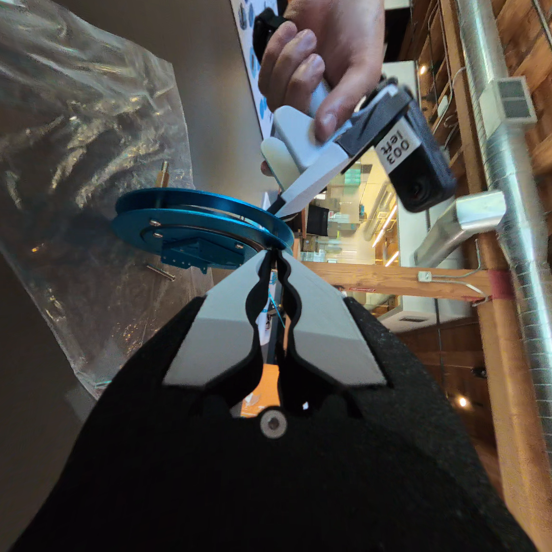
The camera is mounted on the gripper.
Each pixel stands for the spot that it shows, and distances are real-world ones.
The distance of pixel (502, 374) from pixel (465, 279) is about 1.004 m.
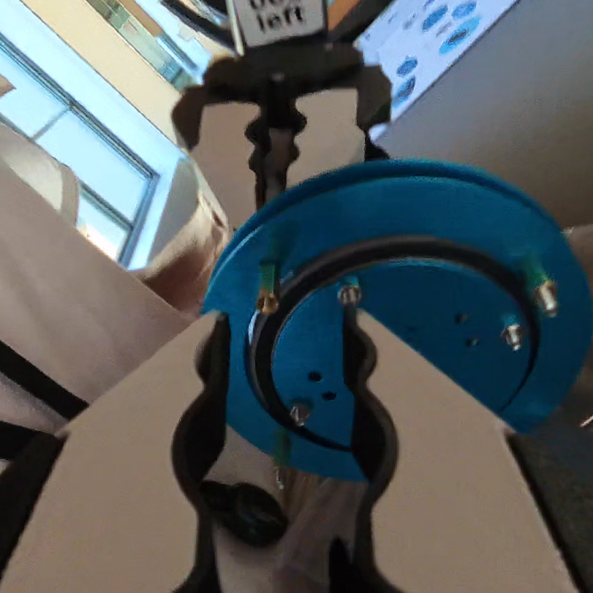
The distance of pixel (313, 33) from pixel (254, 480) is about 0.219 m.
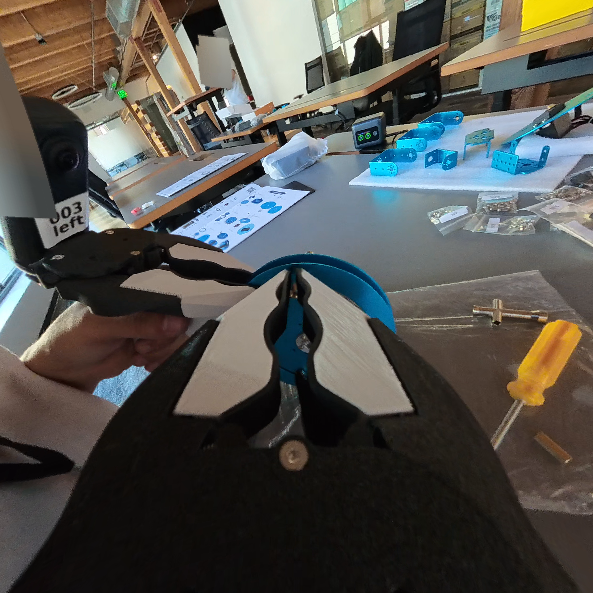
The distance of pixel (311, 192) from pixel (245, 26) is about 6.757 m.
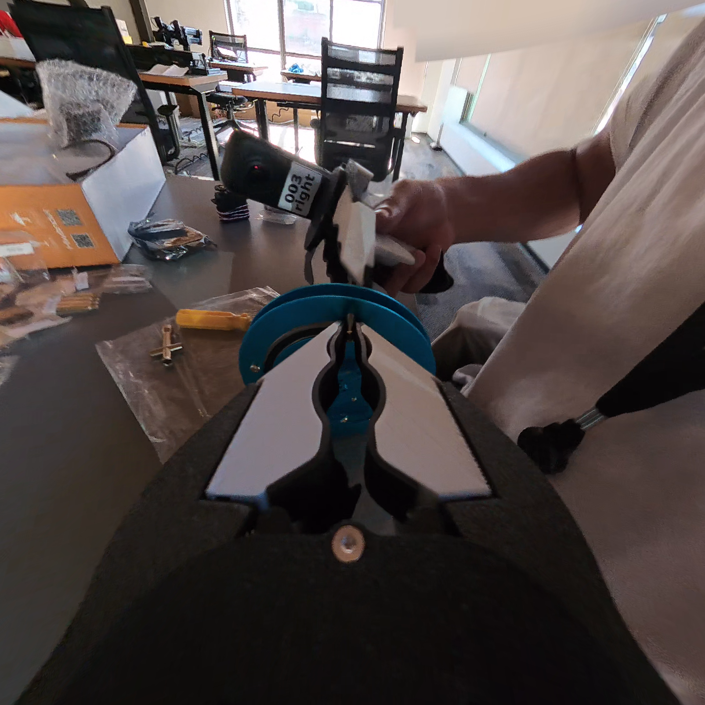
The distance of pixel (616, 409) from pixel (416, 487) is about 0.171 m.
